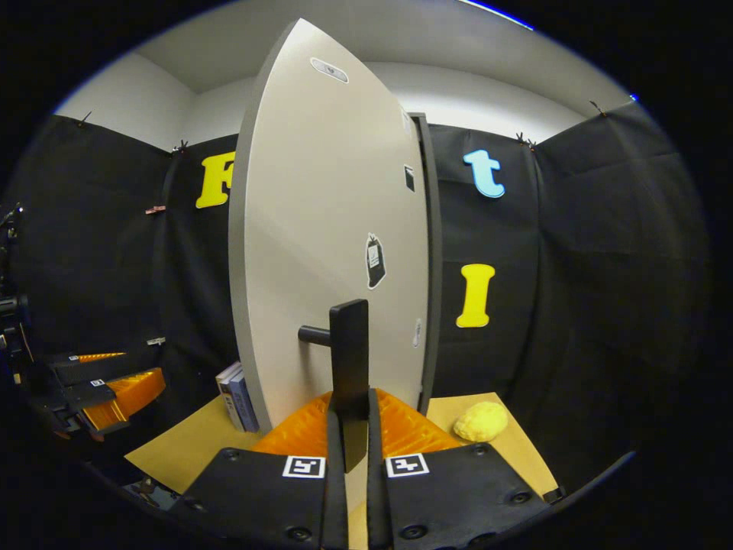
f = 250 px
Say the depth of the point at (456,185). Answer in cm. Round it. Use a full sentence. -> The distance from the camera to the point at (456,185) is 85cm.
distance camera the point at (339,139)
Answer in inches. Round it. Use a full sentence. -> The range from the camera to the point at (339,139) is 7in.
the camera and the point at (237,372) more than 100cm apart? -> Nope
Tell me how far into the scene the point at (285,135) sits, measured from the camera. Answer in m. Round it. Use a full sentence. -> The distance between the lens and the point at (285,135) is 0.12m.
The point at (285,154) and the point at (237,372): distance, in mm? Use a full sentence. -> Measured point to point, the point at (285,154) and the point at (237,372) are 681mm apart.
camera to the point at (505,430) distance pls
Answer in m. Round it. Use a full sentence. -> From the viewpoint of this photo, the point at (505,430) is 0.52m away.
